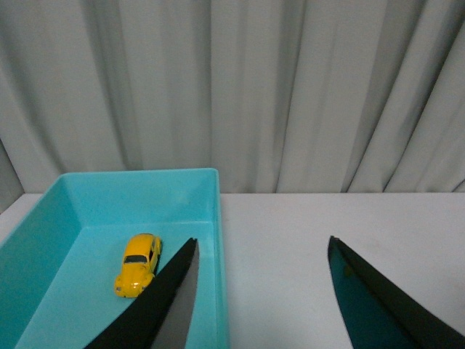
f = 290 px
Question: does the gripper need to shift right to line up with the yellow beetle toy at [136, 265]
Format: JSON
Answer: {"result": false}

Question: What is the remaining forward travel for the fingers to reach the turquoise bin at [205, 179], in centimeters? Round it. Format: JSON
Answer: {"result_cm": 32}

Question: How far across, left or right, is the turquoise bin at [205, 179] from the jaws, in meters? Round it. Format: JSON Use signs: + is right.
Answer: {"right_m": -0.05}

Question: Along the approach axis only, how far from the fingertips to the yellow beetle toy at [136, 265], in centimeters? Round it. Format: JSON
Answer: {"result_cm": 19}

